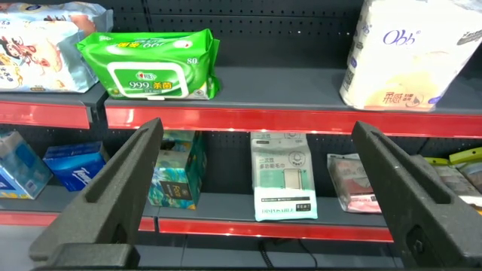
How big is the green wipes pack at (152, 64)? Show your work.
Actual span ≈ 18.0 cm
Opposite edges: (91, 66), (213, 64)
Apparent span = √((213 - 91)² + (66 - 64)²) = 122 px
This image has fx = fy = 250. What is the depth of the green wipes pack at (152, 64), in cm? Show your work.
Depth = focal length × actual span / apparent span = 250 × 18.0 / 122 = 36.9 cm
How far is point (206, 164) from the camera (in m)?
0.800
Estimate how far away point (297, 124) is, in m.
0.423
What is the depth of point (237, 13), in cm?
59.2
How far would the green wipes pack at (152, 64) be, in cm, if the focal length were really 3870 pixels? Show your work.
Depth = focal length × actual span / apparent span = 3870 × 18.0 / 122 = 571.0 cm
